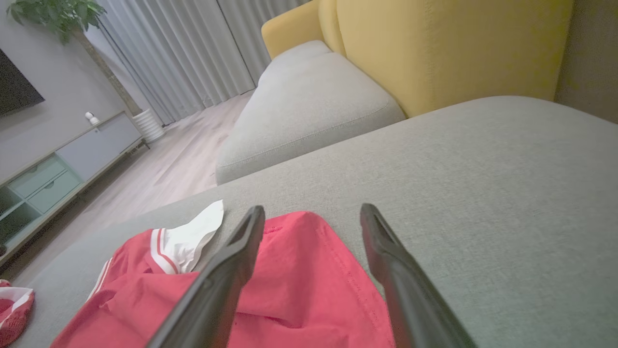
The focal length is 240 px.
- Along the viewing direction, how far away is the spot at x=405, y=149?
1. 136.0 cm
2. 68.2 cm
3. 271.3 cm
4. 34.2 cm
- 4
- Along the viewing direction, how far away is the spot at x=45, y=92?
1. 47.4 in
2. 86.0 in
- 2
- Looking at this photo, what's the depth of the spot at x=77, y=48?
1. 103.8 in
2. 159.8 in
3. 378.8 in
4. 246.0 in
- 1
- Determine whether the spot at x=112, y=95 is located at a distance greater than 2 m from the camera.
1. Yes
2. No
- 1
